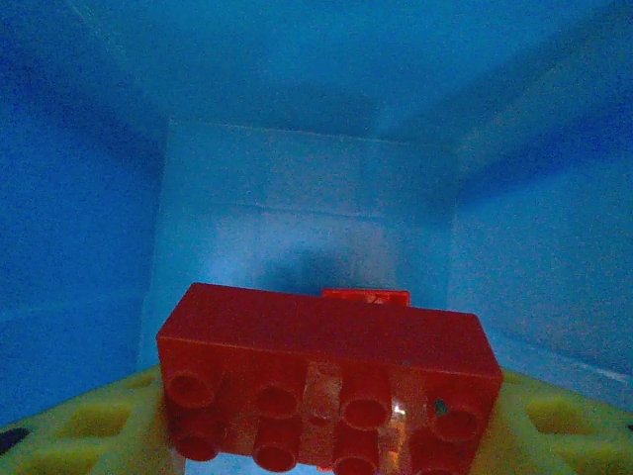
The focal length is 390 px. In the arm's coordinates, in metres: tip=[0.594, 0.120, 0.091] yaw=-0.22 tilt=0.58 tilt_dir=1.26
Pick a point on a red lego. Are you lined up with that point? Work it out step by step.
Red lego: pixel (331, 381)
Where the gripper would land: (323, 385)
Offset right in the image ≈ 0.000 m
Offset up in the image ≈ 0.006 m
Image right, in the arm's axes = (cos(yaw), sin(yaw)) = (cos(-0.22), sin(-0.22)) = (0.976, -0.218)
Image up, in the arm's axes = (-sin(yaw), cos(yaw)) = (0.218, 0.976)
Move = offset right × image right + offset up × image up = 0.000 × (0.976, -0.218) + 0.006 × (0.218, 0.976) = (0.001, 0.006) m
Goal = tip + move = (0.594, 0.120) + (0.001, 0.006) = (0.595, 0.126) m
Length of the move = √(0.001² + 0.006²) = 0.006 m
Lined up (within 0.02 m)? 0.006 < 0.02, so yes
